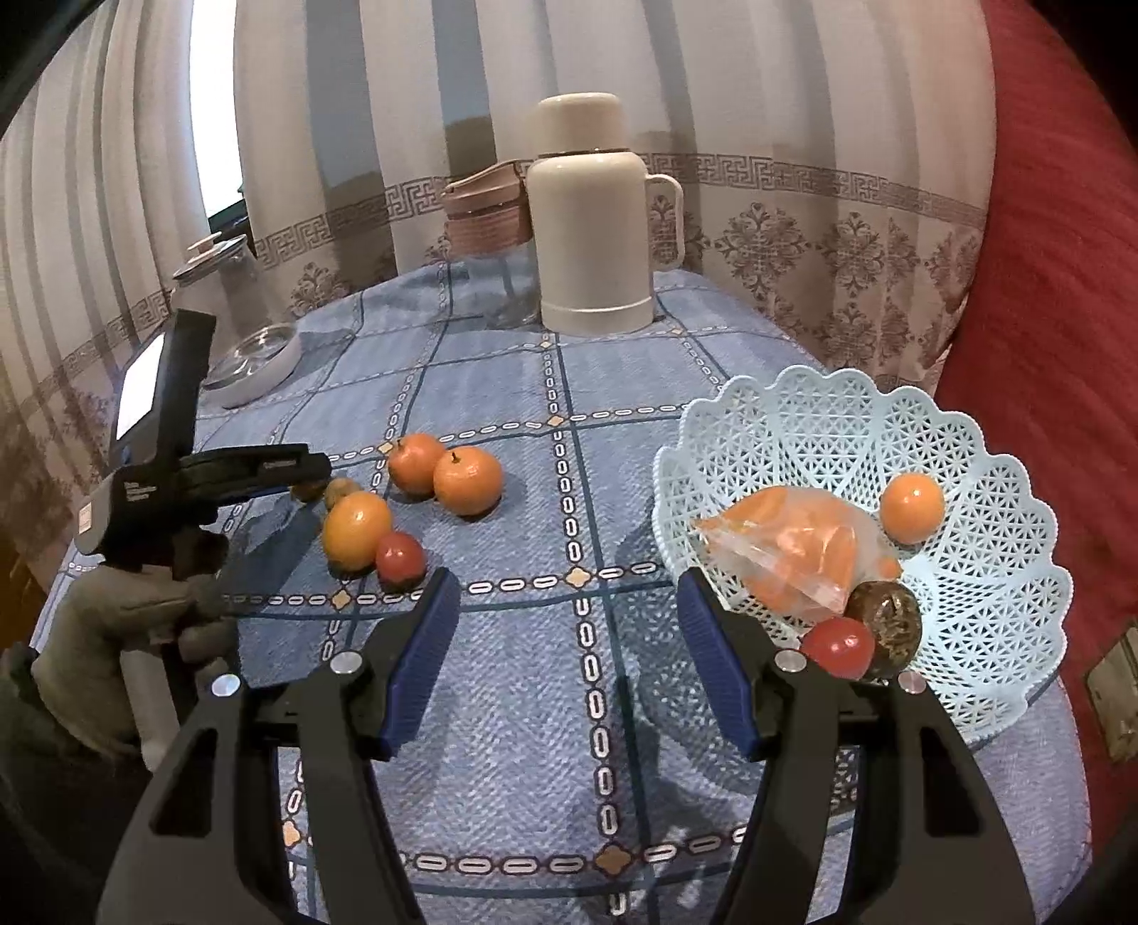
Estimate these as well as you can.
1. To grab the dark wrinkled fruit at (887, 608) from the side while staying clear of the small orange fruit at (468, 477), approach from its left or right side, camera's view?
right
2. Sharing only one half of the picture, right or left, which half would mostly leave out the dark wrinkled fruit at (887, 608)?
left
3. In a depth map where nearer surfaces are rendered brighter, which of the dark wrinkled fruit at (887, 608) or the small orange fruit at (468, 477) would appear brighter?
the dark wrinkled fruit
